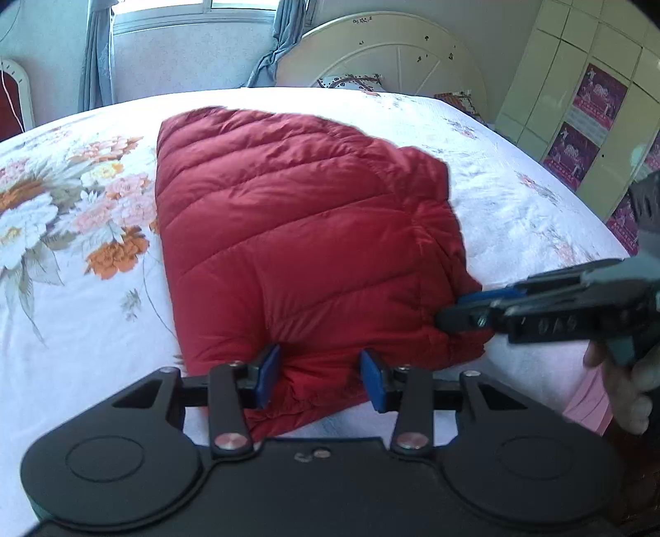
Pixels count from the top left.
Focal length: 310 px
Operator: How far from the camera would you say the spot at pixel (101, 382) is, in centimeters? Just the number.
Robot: 14.9
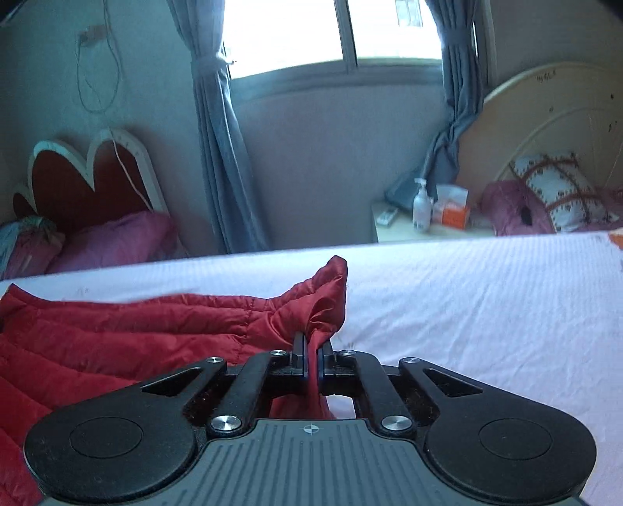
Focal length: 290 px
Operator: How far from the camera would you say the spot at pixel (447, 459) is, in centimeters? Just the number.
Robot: 4.3
